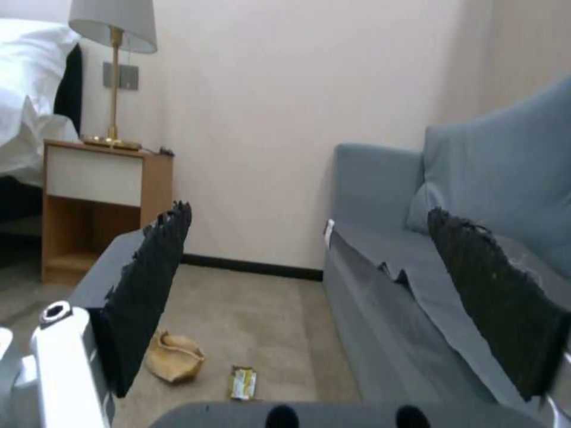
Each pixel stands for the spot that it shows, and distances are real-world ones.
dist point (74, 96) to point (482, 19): 7 ft
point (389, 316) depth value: 2 ft
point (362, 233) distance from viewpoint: 4 ft
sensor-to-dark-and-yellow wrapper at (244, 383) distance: 3 ft
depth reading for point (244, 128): 5 ft
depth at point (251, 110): 5 ft
